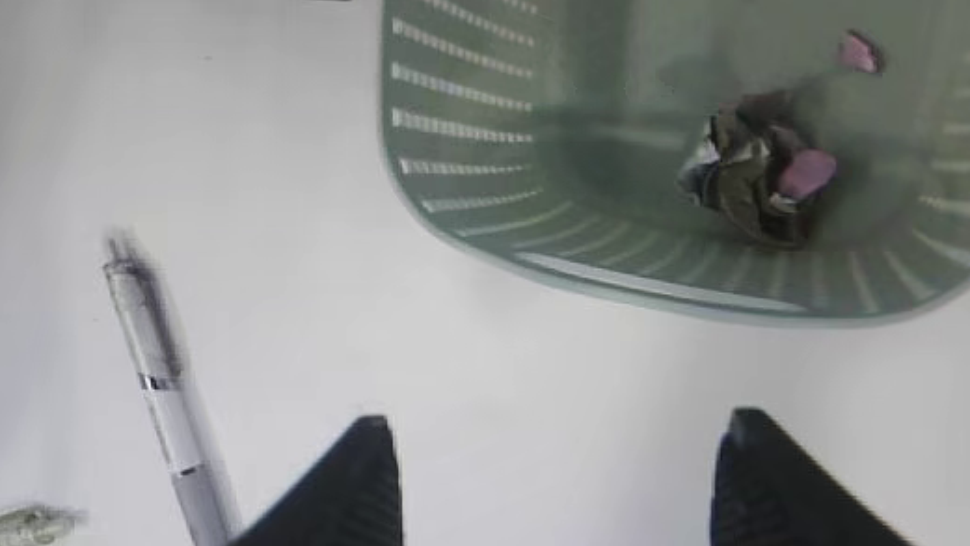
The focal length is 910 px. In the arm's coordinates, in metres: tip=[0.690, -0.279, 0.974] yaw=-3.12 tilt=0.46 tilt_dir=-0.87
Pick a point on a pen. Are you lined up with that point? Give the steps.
Pen: at (131, 280)
Going straight down, the gripper lands at: (705, 287)
Error right in the image ≈ -0.217 m
Error up in the image ≈ -0.003 m
Image right, in the arm's axes = (cos(yaw), sin(yaw)) = (cos(-3.12), sin(-3.12)) = (-1.000, -0.022)
Image up, in the arm's axes = (-sin(yaw), cos(yaw)) = (0.022, -1.000)
Move = error right * image right + error up * image up = -0.217 * (-1.000, -0.022) + (-0.003) * (0.022, -1.000) = (0.217, 0.008) m
Target = tip + move = (0.690, -0.279) + (0.217, 0.008) = (0.907, -0.271) m
Length of the move = sqrt(0.217^2 + 0.008^2) = 0.217 m
Lined up (within 0.02 m)? 0.217 >= 0.02, so no
